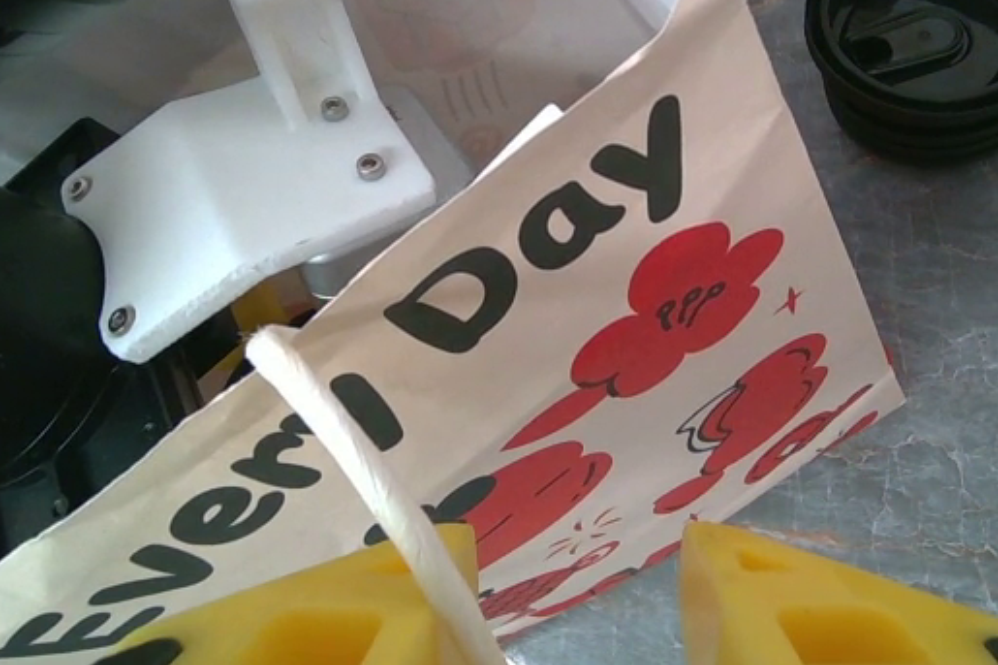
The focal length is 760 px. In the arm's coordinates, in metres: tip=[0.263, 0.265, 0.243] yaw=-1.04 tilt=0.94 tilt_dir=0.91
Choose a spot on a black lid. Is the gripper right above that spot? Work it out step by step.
Black lid: pixel (940, 20)
Spot straight below the gripper: (578, 555)
Offset right in the picture: about 0.067 m
Offset up in the picture: about 0.196 m
Picture right, in the arm's axes = (cos(yaw), sin(yaw)) = (cos(-1.04), sin(-1.04)) = (0.506, -0.862)
Picture up, in the arm's axes = (-sin(yaw), cos(yaw)) = (0.862, 0.506)
Move = offset right * picture right + offset up * picture up = 0.067 * (0.506, -0.862) + 0.196 * (0.862, 0.506) = (0.203, 0.041) m
Target = tip + move = (0.263, 0.265) + (0.203, 0.041) = (0.466, 0.306) m
Length of the move = sqrt(0.203^2 + 0.041^2) = 0.207 m
Lined up (within 0.02 m)? 0.207 >= 0.02, so no
